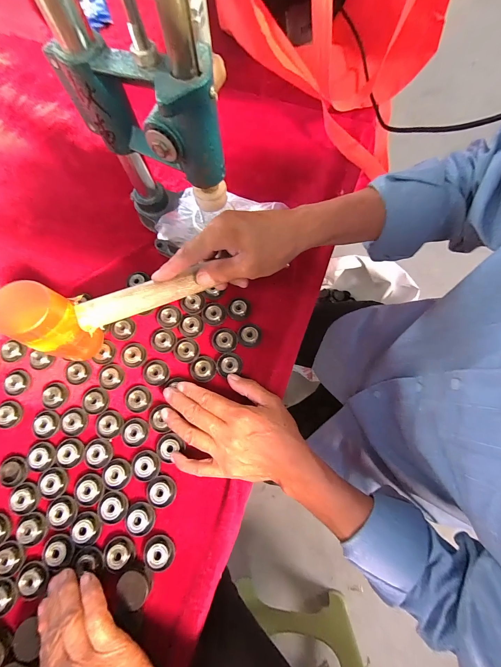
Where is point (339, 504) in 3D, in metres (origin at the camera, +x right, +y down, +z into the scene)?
(0.091, 0.176, 0.276)

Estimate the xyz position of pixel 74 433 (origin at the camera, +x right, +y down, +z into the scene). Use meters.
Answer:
(-0.214, 0.122, 0.328)

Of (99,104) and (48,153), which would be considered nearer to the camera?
(99,104)

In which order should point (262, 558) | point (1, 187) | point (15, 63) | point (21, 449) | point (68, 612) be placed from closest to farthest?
1. point (68, 612)
2. point (21, 449)
3. point (1, 187)
4. point (15, 63)
5. point (262, 558)

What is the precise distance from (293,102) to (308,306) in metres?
0.402

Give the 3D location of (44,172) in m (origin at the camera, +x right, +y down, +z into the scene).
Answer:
(-0.342, -0.267, 0.451)

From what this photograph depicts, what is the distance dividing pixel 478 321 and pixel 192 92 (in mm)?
333

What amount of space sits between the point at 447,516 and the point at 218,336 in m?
0.401

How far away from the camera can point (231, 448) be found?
28.1 cm

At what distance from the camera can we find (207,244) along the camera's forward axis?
0.259 m

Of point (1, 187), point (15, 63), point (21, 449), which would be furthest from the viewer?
point (15, 63)

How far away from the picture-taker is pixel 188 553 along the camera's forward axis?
290mm

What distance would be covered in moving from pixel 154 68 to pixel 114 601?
48.1cm

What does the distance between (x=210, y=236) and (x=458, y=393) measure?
0.279 m

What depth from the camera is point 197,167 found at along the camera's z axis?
27.0 centimetres

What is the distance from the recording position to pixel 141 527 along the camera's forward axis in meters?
0.294

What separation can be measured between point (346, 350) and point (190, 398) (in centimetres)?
34.6

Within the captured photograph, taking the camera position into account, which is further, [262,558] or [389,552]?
[262,558]

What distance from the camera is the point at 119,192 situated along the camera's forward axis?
43.3 centimetres

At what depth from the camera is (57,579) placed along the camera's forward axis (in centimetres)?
27.1

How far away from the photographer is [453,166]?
0.941ft

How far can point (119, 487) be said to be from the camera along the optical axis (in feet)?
1.015
